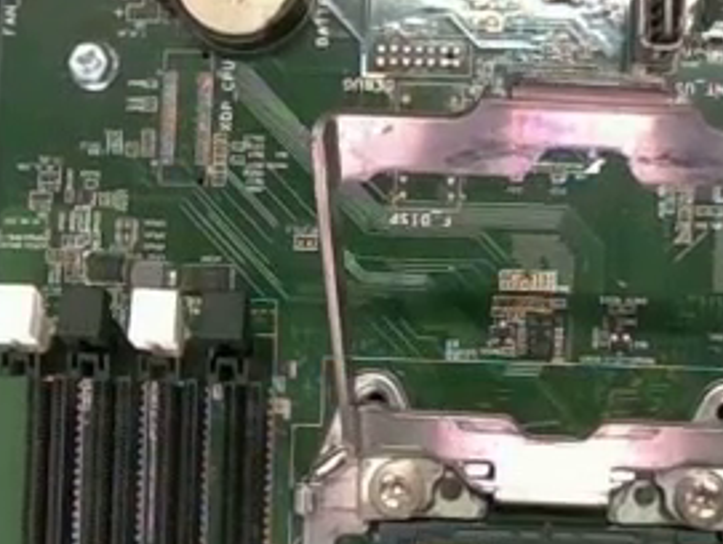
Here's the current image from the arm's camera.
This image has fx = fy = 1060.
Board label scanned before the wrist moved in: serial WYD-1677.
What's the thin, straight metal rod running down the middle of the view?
CPU socket lever
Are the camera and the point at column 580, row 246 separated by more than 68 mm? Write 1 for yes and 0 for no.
1
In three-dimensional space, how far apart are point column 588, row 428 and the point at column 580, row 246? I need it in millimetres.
roughly 29 mm
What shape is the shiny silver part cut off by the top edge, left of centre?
It's round, like a disc.
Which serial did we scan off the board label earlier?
WYD-1677
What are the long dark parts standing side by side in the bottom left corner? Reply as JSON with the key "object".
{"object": "memory (DIMM) slots"}
